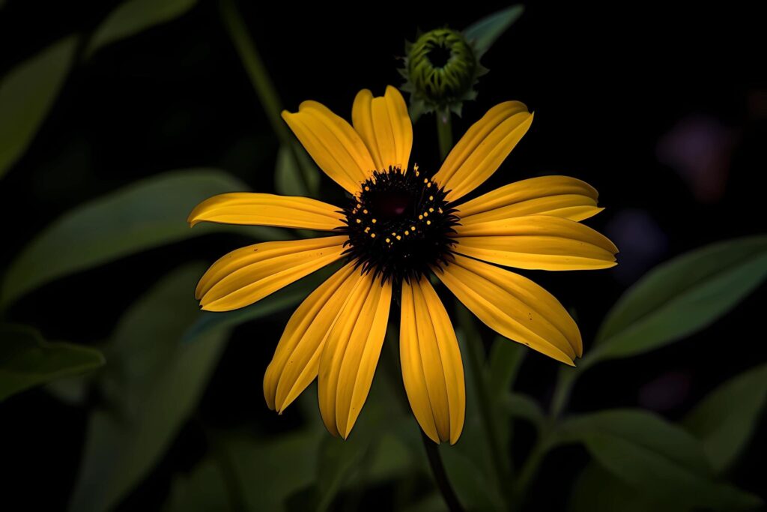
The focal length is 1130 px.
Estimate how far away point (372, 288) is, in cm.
18.7
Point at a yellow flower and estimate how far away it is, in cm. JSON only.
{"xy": [404, 258], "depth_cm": 18.9}
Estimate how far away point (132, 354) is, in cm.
27.0
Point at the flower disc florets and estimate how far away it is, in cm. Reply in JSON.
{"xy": [398, 224], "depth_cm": 19.3}
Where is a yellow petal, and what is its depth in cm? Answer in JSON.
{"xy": [432, 363], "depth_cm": 17.3}
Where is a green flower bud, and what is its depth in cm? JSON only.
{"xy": [440, 72], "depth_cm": 19.7}
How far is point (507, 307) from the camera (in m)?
0.177
